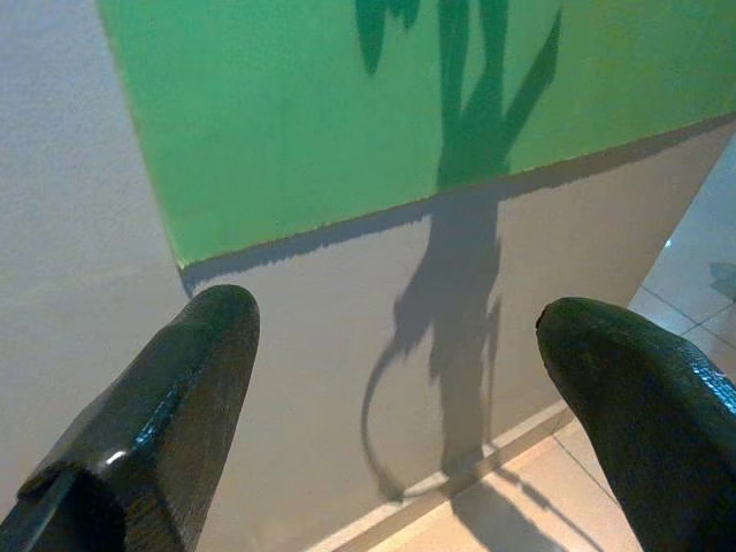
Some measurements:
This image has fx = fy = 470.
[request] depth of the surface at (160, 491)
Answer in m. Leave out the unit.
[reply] 0.060
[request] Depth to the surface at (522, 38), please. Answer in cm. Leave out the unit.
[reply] 27.7
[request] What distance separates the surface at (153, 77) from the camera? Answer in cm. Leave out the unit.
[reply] 19.1
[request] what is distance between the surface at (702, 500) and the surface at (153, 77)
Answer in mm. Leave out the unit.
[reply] 216
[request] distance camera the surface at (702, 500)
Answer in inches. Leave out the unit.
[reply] 2.4
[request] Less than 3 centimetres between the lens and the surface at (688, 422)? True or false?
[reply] False
